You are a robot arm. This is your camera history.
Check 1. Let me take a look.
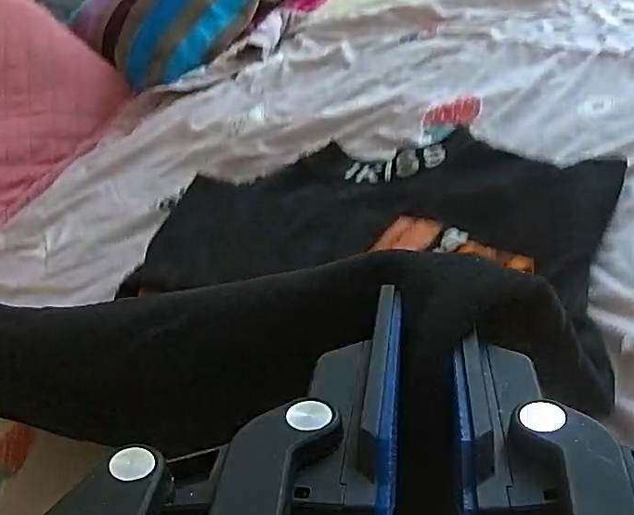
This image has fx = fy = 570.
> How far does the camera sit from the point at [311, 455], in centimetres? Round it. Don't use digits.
eight centimetres
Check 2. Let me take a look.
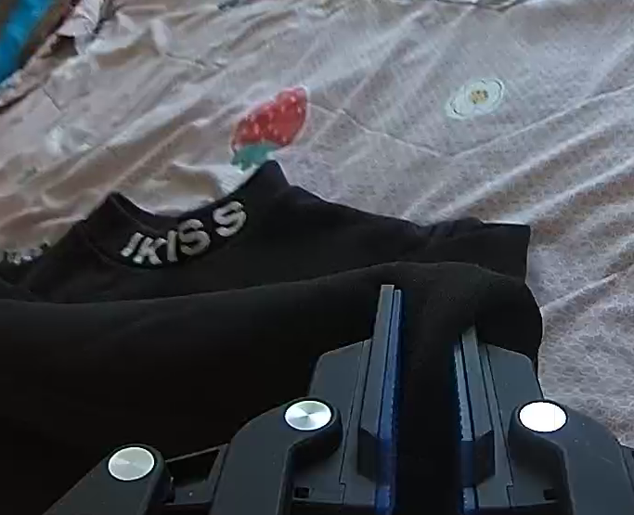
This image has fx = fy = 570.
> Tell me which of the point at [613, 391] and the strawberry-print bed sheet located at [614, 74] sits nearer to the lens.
the point at [613, 391]
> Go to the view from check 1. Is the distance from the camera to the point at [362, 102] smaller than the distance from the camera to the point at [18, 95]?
yep
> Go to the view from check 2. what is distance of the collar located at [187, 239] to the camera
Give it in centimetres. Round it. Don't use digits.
thirty-two centimetres
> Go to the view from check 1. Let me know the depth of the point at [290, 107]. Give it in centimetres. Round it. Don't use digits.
seventy-one centimetres
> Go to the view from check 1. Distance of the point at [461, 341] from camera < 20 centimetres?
yep
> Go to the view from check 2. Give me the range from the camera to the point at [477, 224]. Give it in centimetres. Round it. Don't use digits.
twenty-four centimetres
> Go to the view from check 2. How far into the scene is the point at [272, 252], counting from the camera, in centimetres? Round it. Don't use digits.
twenty-nine centimetres
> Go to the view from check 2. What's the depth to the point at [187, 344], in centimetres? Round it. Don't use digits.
seventeen centimetres
